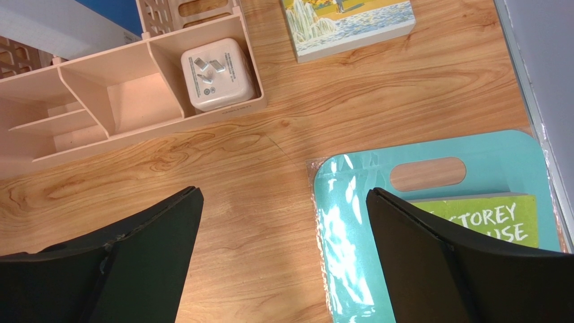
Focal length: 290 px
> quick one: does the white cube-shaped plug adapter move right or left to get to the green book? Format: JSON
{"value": "right"}
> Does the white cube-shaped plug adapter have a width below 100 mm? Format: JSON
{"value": true}
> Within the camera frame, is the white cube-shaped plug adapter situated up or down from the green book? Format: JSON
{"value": "up"}
